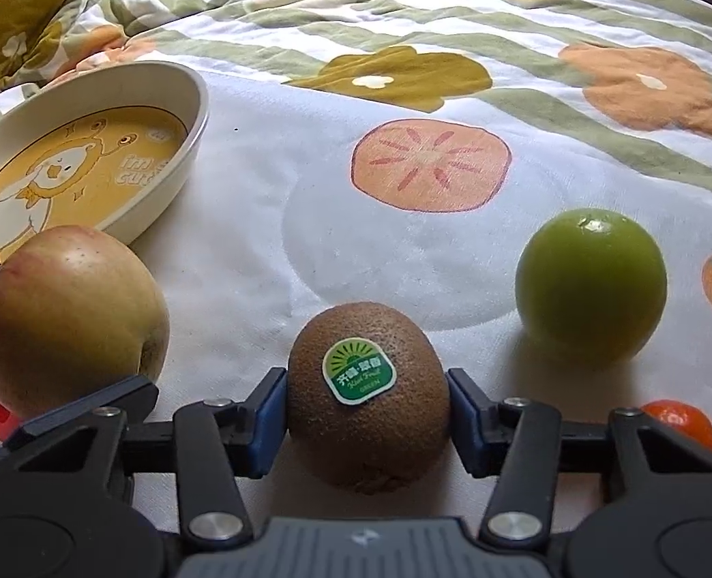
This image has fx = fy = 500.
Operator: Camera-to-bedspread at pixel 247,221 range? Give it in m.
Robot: About 0.235 m
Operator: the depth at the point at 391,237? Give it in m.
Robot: About 0.221 m
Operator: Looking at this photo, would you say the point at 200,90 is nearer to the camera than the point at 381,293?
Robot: Nope
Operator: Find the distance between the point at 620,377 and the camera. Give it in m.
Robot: About 0.167 m
